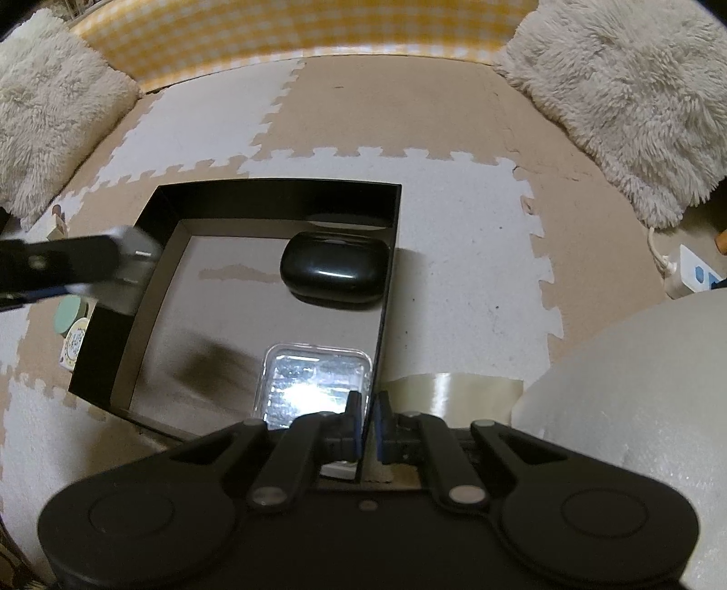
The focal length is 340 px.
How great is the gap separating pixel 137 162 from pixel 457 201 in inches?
16.62

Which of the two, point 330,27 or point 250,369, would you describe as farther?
point 330,27

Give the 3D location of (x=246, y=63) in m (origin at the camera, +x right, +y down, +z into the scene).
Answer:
(-0.224, -0.448, 0.451)

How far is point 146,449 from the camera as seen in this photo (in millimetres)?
200

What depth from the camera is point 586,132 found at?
293 mm

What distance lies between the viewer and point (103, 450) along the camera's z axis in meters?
0.196

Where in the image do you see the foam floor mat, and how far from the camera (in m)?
(454, 253), 0.261 m

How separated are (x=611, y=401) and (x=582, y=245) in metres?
0.193

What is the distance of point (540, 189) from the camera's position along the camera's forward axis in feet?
0.957

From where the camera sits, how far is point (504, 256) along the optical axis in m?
0.259

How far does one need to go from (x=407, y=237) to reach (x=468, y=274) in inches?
2.27

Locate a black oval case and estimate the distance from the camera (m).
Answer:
[336,268], 0.225 m

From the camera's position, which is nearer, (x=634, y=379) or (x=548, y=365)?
(x=634, y=379)

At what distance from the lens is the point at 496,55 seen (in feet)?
1.306

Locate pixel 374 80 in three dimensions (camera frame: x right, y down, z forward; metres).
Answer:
(0.004, -0.328, 0.391)

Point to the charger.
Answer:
(136, 258)

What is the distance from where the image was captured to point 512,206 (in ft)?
0.923

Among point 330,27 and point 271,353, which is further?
point 330,27

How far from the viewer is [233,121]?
0.365 meters

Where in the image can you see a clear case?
[314,386]

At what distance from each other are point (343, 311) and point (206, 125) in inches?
13.97
